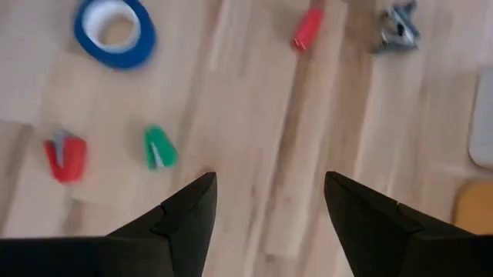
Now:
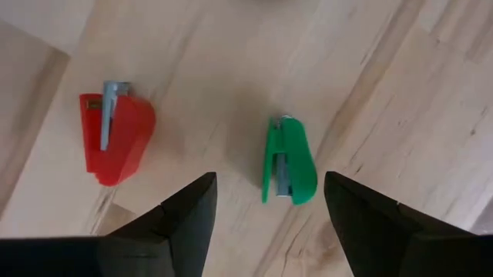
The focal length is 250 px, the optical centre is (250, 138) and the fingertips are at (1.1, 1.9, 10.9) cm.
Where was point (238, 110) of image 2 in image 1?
[129, 130]
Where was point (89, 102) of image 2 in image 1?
[48, 144]
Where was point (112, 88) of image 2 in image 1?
[58, 133]
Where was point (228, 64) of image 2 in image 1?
[118, 108]
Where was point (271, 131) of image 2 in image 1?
[145, 134]
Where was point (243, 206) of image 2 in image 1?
[138, 176]
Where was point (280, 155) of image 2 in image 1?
[152, 143]
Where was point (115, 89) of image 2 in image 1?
[61, 134]
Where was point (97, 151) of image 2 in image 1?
[58, 168]
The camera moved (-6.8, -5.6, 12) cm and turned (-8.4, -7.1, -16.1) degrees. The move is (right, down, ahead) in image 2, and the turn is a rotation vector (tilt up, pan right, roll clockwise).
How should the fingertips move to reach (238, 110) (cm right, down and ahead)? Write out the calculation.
Same point in image 1: (129, 130)
Lens distortion: small
Without the rotation = (129, 130) rotated by (8.4, 7.1, 16.1) degrees = (174, 66)
Parallax in x = 174 - 238 = -64 px
Pixels from centre = 174 - 250 = -76 px
Depth = (focal length * move right - pixels from centre * move ahead) / parallax = (250 * (-6.8) - (-76) * 12) / (-64) = (-1700 - (-912)) / (-64) = -788 / (-64) = 12.3 cm
Right of the camera = (x - centre x) * depth / focal length = (238 - 250) * 12.3 / 250 = -0.6 cm
Down from the camera = (y - centre y) * depth / focal length = (110 - 138) * 12.3 / 250 = -1.4 cm
Offset = (right, down, depth) - fingertips = (-0.6, -1.4, 12.3) - (1.1, 1.9, 10.9) = (-1.7, -3.3, 1.4) cm
Would closing now pinch that exact spot? no
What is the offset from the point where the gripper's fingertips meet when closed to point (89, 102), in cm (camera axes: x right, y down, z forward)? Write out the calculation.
Same point in image 1: (48, 144)
Lens distortion: small
Without the rotation = (48, 144) rotated by (8.4, 7.1, 16.1) degrees = (101, 60)
Parallax in y = 60 - 102 = -42 px
Pixels from centre = 60 - 138 = -78 px
Depth = (focal length * move down - pixels from centre * move ahead) / parallax = (250 * (-5.6) - (-78) * 12) / (-42) = (-1400 - (-936)) / (-42) = -464 / (-42) = 11.0 cm
Right of the camera = (x - centre x) * depth / focal length = (89 - 250) * 11.0 / 250 = -7.1 cm
Down from the camera = (y - centre y) * depth / focal length = (102 - 138) * 11.0 / 250 = -1.6 cm
Offset = (right, down, depth) - fingertips = (-7.1, -1.6, 11.0) - (1.1, 1.9, 10.9) = (-8.2, -3.5, 0.1) cm
Would closing now pinch that exact spot? no
